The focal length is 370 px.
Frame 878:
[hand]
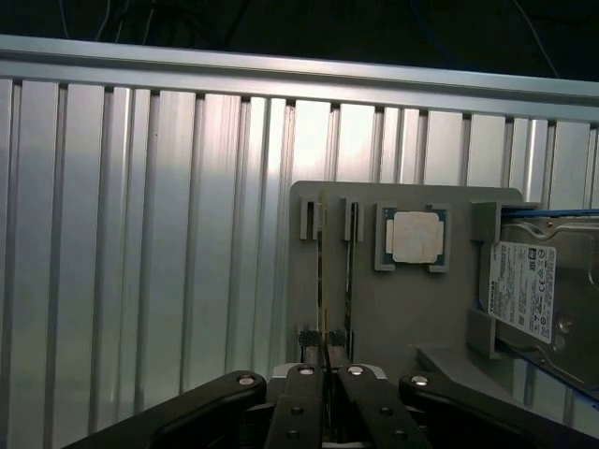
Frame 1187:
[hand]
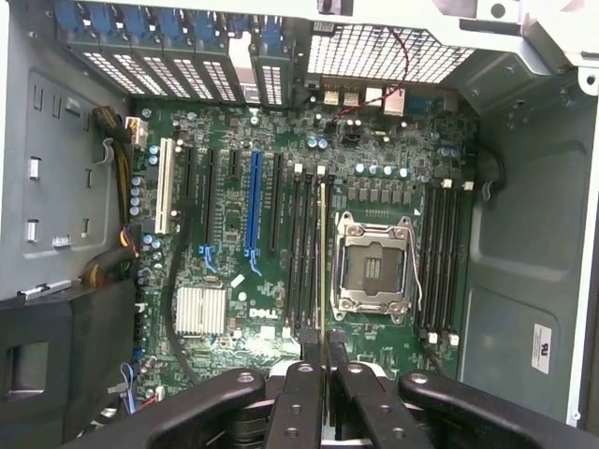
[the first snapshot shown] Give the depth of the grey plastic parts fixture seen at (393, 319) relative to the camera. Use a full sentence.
Measured from the camera, the grey plastic parts fixture seen at (393, 319) is 32.4 centimeters away.

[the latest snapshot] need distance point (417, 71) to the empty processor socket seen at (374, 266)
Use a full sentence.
The distance of point (417, 71) from the empty processor socket seen at (374, 266) is about 17.2 centimeters.

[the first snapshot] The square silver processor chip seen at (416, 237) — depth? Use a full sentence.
The depth of the square silver processor chip seen at (416, 237) is 31.0 centimeters.

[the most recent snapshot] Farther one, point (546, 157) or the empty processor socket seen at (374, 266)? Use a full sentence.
Comparing how far point (546, 157) and the empty processor socket seen at (374, 266) are from the camera, the farther is the empty processor socket seen at (374, 266).

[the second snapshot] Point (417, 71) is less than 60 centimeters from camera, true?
yes

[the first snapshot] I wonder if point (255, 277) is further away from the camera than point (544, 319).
yes

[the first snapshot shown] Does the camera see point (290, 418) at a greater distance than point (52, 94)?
no

